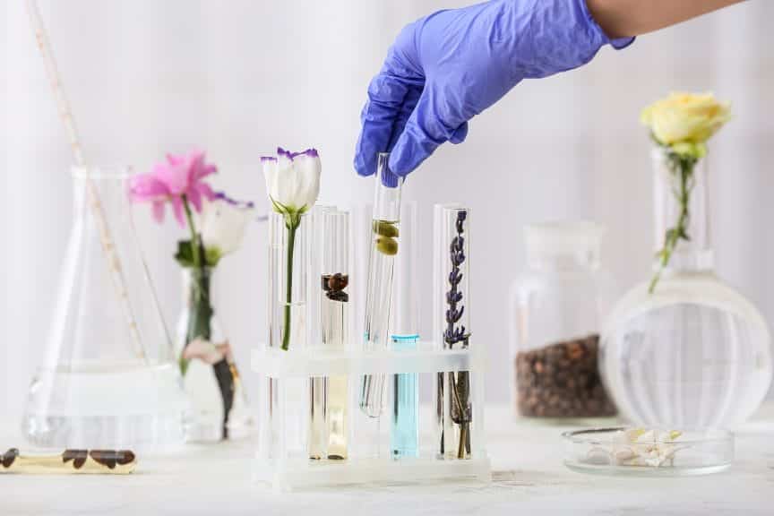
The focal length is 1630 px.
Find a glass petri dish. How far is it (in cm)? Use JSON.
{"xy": [648, 451], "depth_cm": 92.9}
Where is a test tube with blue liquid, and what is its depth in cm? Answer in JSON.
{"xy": [406, 340], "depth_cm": 91.5}
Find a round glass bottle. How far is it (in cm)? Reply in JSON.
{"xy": [559, 324], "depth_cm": 113.2}
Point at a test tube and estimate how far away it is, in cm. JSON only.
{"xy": [380, 279], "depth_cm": 91.2}
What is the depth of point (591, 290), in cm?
114.2
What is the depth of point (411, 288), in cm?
91.5
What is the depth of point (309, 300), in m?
0.903
